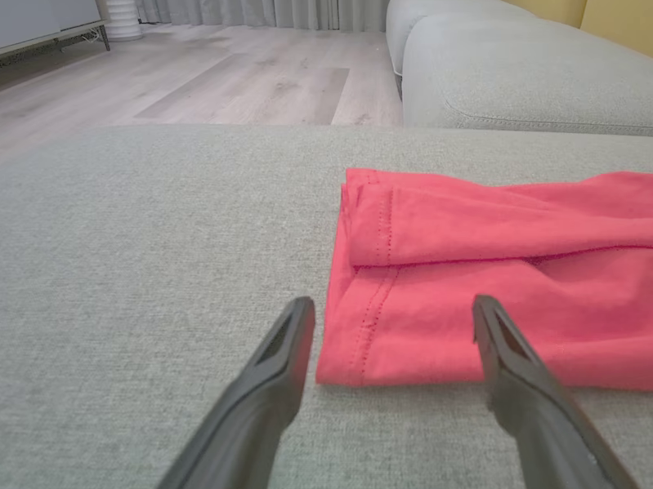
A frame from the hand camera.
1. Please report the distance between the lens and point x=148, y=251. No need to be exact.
0.22 m
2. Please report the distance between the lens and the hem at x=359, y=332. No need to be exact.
0.15 m
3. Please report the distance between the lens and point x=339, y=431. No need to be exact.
0.13 m
